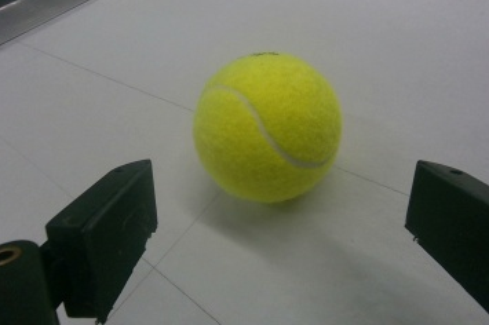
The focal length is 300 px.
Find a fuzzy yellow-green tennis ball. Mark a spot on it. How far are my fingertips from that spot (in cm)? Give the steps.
Where the fingertips would meet: at (276, 176), depth ~ 11.2 cm
Fuzzy yellow-green tennis ball: at (266, 128), depth ~ 10.8 cm
Forward = object depth - fingertip depth = 10.8 - 11.2 = -0.4 cm
Right of the fingertips ~ -0.4 cm
Down from the fingertips ~ -1.8 cm
Distance = sqrt(forward**2 + right**2 + down**2) = sqrt((-0.4)**2 + (-0.4)**2 + (-1.8)**2) = 1.9 cm
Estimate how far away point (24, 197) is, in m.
0.188
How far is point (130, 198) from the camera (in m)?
0.076
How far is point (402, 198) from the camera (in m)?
0.141
